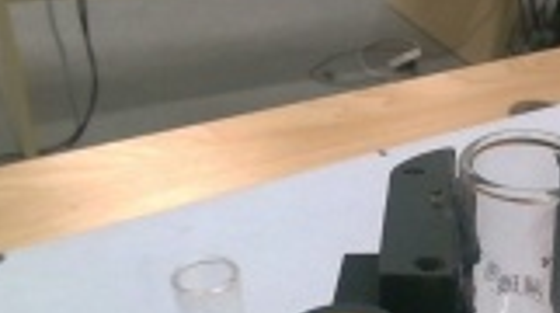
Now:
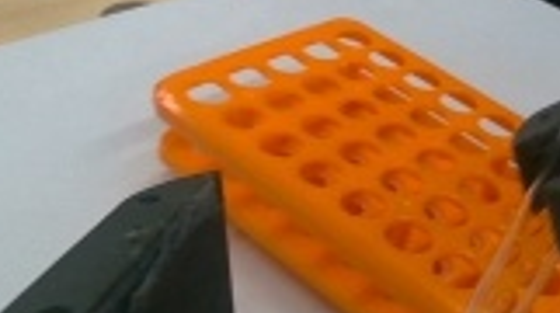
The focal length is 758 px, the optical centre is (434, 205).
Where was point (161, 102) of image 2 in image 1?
out of view
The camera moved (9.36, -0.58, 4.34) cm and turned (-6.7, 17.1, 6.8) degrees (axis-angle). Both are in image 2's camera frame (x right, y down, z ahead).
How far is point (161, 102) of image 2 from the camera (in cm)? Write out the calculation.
In image 1: out of view, so can't triangulate
Depth by eye ≈ 31.1 cm
